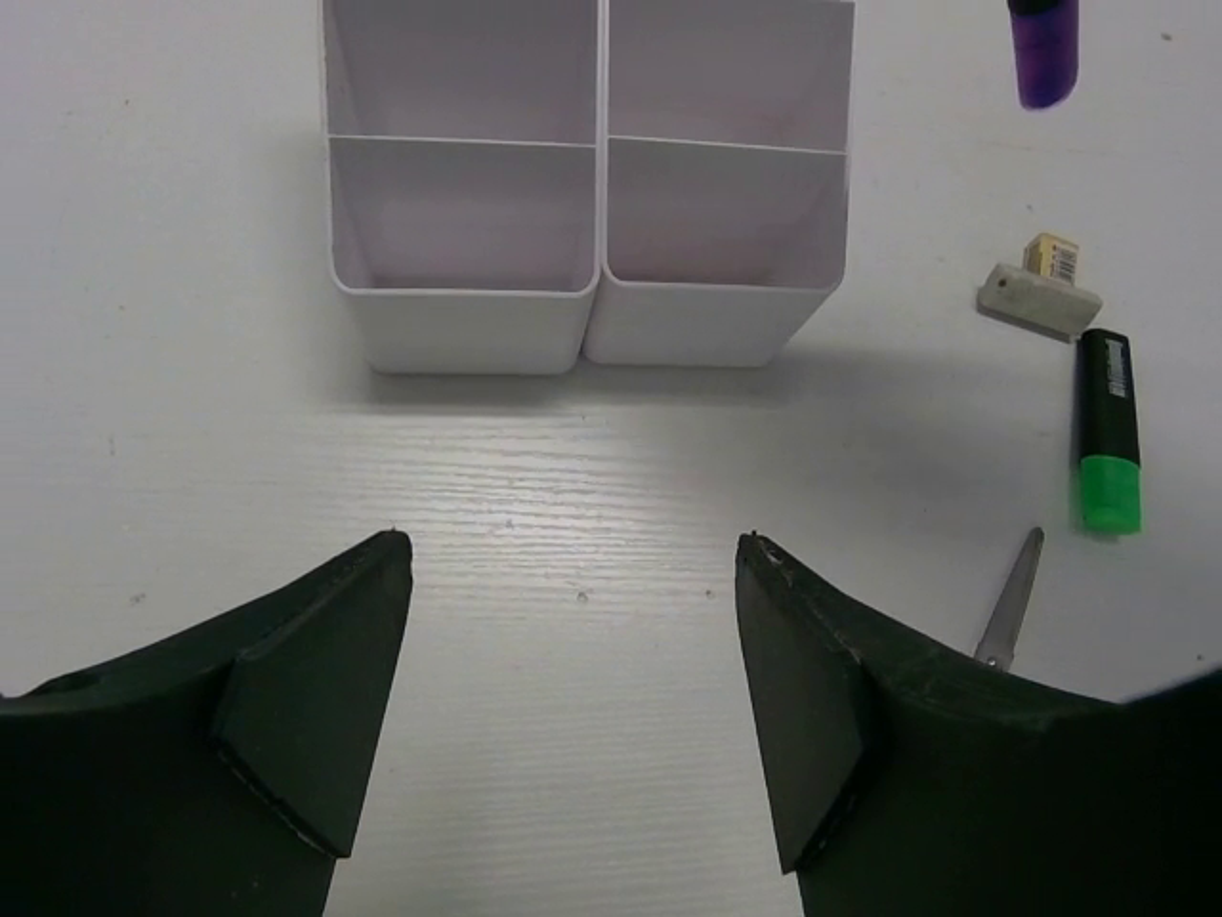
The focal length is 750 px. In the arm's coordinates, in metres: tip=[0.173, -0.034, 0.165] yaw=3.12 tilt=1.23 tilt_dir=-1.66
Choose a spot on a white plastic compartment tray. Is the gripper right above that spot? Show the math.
White plastic compartment tray: pixel (728, 90)
Spot straight below the gripper: (515, 639)
Error right in the image: about 0.073 m
Error up in the image: about 0.214 m
Image right, in the arm's axes = (cos(yaw), sin(yaw)) = (cos(3.12), sin(3.12)) = (-1.000, 0.022)
Image up, in the arm's axes = (-sin(yaw), cos(yaw)) = (-0.022, -1.000)
Move = error right * image right + error up * image up = 0.073 * (-1.000, 0.022) + 0.214 * (-0.022, -1.000) = (-0.078, -0.212) m
Target = tip + move = (0.173, -0.034) + (-0.078, -0.212) = (0.095, -0.246) m
Length of the move = sqrt((-0.078)^2 + (-0.212)^2) = 0.226 m
Lined up (within 0.02 m)? 0.226 >= 0.02, so no
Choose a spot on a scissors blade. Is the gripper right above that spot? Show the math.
Scissors blade: pixel (1020, 583)
Spot straight below the gripper: (515, 639)
Error right in the image: about 0.223 m
Error up in the image: about 0.028 m
Image right, in the arm's axes = (cos(yaw), sin(yaw)) = (cos(3.12), sin(3.12)) = (-1.000, 0.022)
Image up, in the arm's axes = (-sin(yaw), cos(yaw)) = (-0.022, -1.000)
Move = error right * image right + error up * image up = 0.223 * (-1.000, 0.022) + 0.028 * (-0.022, -1.000) = (-0.224, -0.023) m
Target = tip + move = (0.173, -0.034) + (-0.224, -0.023) = (-0.051, -0.057) m
Length of the move = sqrt((-0.224)^2 + (-0.023)^2) = 0.225 m
Lined up (within 0.02 m)? 0.225 >= 0.02, so no
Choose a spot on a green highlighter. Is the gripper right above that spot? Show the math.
Green highlighter: pixel (1110, 453)
Spot straight below the gripper: (515, 639)
Error right in the image: about 0.270 m
Error up in the image: about 0.087 m
Image right, in the arm's axes = (cos(yaw), sin(yaw)) = (cos(3.12), sin(3.12)) = (-1.000, 0.022)
Image up, in the arm's axes = (-sin(yaw), cos(yaw)) = (-0.022, -1.000)
Move = error right * image right + error up * image up = 0.270 * (-1.000, 0.022) + 0.087 * (-0.022, -1.000) = (-0.272, -0.081) m
Target = tip + move = (0.173, -0.034) + (-0.272, -0.081) = (-0.099, -0.115) m
Length of the move = sqrt((-0.272)^2 + (-0.081)^2) = 0.284 m
Lined up (within 0.02 m)? 0.284 >= 0.02, so no
